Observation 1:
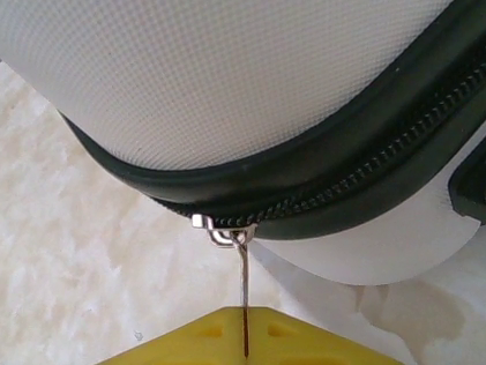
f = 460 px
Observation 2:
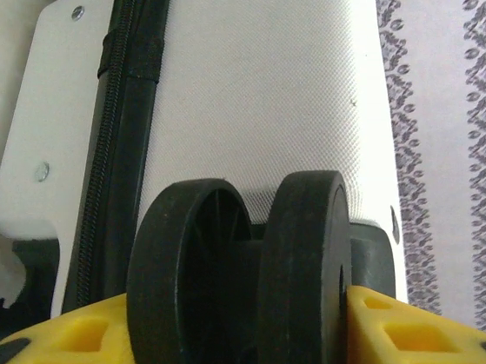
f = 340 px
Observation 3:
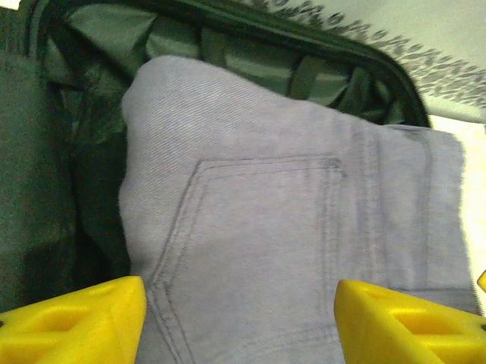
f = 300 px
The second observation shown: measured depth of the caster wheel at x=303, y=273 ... 61 mm.
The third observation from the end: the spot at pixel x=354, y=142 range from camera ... 81 mm.
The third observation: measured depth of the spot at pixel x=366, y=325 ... 73 mm.
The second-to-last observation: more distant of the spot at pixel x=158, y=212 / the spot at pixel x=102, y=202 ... The spot at pixel x=102, y=202.
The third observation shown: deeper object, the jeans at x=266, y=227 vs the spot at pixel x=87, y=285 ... The jeans at x=266, y=227.
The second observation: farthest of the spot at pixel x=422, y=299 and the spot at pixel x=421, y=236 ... The spot at pixel x=422, y=299.
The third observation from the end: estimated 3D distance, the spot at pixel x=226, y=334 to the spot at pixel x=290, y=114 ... 39 mm.
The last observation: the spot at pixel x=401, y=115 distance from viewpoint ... 298 mm.
